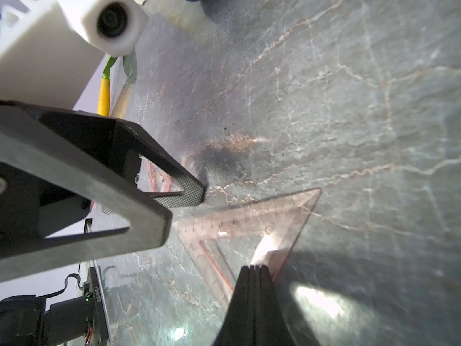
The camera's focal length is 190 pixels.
Before grasping the triangle ruler located at column 251, row 234, what lateral and vertical alignment move is needed in millimeters? No need to be exact. Answer in a sentence.
To aim the arm at the triangle ruler located at column 251, row 234, jog it 1 mm left and 7 mm up.
Along the approach vector, what's the offset from the TCP to the triangle ruler located at column 251, row 234 in millimeters? No need to be exact. Answer in a sentence.
Looking down the gripper's axis, the fingertips are behind the triangle ruler located at column 251, row 234 by 20 mm.
